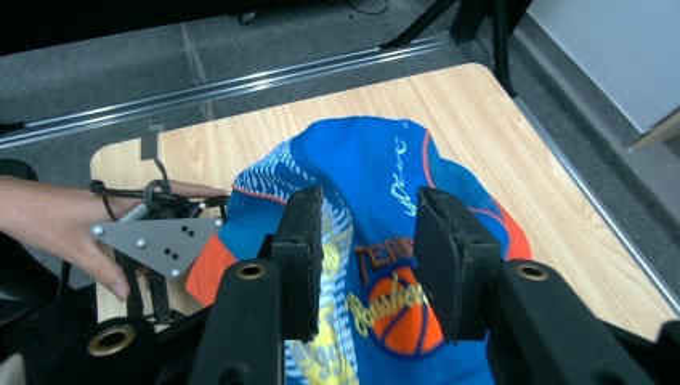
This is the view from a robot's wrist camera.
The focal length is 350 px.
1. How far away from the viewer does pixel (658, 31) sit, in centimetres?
108 centimetres
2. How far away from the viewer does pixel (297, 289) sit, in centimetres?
7 centimetres
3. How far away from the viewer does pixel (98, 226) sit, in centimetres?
24 centimetres
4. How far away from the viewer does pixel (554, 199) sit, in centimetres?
45 centimetres
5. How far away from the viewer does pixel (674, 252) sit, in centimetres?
109 centimetres
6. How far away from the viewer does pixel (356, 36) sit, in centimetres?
149 centimetres
